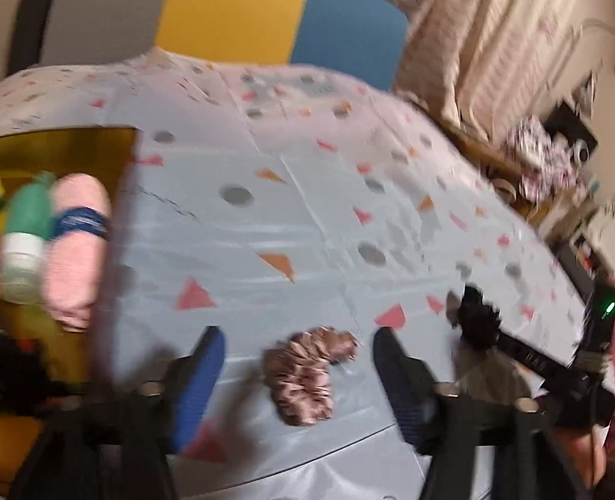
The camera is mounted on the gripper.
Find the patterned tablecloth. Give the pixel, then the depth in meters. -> (279, 216), 0.27 m
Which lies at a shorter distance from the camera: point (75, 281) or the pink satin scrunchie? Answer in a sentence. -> Depth-wise, of point (75, 281) and the pink satin scrunchie, the nearer is point (75, 281).
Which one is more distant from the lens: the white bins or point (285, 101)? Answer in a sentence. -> No white bins in view, so I can't say.
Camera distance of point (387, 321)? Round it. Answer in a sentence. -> The range from the camera to point (387, 321) is 0.24 m.
